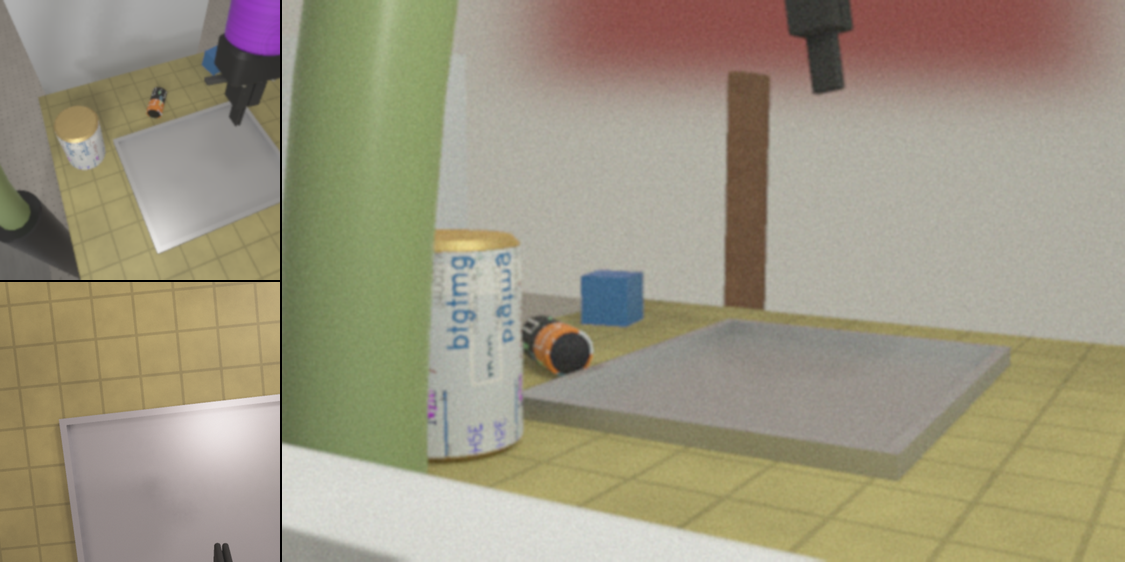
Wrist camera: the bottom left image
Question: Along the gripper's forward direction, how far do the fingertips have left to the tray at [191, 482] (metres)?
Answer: 0.182

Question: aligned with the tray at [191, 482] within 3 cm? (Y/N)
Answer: N

